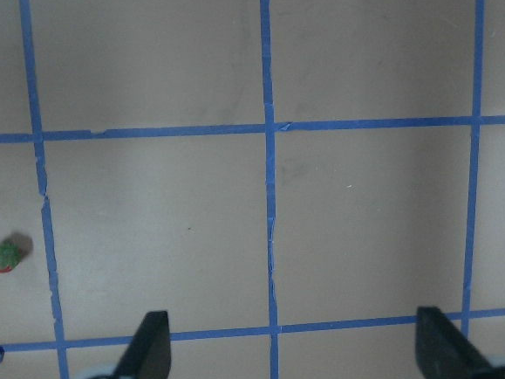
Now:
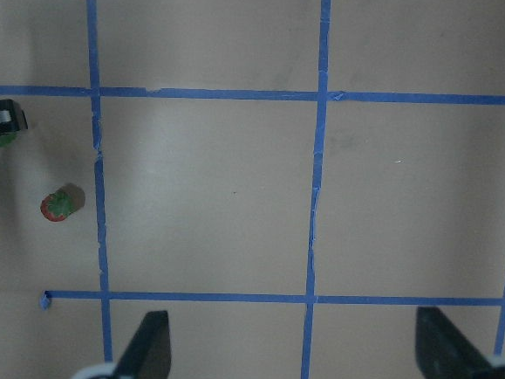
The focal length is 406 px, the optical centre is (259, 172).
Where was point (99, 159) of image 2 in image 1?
[46, 205]
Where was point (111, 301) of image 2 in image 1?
[67, 350]
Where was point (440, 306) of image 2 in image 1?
[402, 326]
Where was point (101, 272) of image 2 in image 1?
[55, 321]
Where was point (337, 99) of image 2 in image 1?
[285, 129]
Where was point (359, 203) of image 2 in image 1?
[314, 230]
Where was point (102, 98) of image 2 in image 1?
[45, 143]
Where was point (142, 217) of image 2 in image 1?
[95, 261]
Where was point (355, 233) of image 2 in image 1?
[313, 260]
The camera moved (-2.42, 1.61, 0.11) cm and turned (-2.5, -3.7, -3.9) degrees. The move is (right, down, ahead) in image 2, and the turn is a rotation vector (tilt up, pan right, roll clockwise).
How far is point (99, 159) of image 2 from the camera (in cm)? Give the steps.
Same point in image 1: (46, 205)
Lens distortion: small
Without the rotation = (46, 205) rotated by (2.5, 3.7, 3.9) degrees = (78, 173)
Disparity in x = 78 - 99 = -21 px
Pixels from centre = 78 - 259 = -181 px
Depth = (focal length * move right - pixels from centre * move ahead) / disparity = (406 * (-2.42) - (-181) * 0.11) / (-21) = (-982.52 - (-19.91)) / (-21) = -962.61 / (-21) = 45.8 cm
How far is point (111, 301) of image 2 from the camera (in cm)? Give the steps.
Same point in image 1: (67, 350)
Lens distortion: small
Without the rotation = (67, 350) rotated by (2.5, 3.7, 3.9) degrees = (91, 313)
Disparity in x = 91 - 111 = -20 px
Pixels from centre = 91 - 259 = -168 px
Depth = (focal length * move right - pixels from centre * move ahead) / disparity = (406 * (-2.42) - (-168) * 0.11) / (-20) = (-982.52 - (-18.48)) / (-20) = -964.04 / (-20) = 48.2 cm
